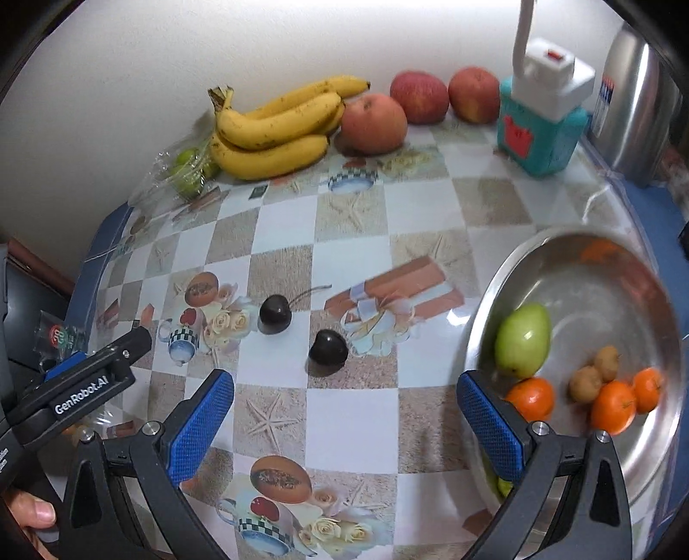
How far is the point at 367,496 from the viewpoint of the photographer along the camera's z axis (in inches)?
5.72

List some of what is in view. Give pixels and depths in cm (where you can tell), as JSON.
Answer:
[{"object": "steel bowl", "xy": [603, 276]}, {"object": "table", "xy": [358, 207], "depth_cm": 23.7}, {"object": "teal box", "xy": [538, 129], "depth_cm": 15.3}]

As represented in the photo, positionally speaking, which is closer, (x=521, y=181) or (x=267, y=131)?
(x=521, y=181)

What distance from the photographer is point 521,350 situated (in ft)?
0.416

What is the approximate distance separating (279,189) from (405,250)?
0.544ft

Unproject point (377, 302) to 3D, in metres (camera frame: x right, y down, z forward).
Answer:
(0.026, 0.005, 0.198)

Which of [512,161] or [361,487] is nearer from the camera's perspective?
[361,487]

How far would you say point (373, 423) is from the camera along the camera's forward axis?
16.7 cm

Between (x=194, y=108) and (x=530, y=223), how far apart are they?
50.6cm

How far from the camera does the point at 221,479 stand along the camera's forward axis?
17.2cm

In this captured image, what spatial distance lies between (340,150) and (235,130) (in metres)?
0.133

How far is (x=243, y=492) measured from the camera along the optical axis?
16.3 cm

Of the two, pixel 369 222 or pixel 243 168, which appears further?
pixel 243 168

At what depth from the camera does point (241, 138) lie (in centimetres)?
25.7

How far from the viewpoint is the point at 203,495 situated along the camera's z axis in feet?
0.550

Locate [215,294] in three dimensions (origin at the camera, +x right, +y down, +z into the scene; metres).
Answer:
(-0.130, -0.002, 0.248)

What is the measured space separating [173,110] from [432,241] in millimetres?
475

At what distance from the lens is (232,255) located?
0.259 meters
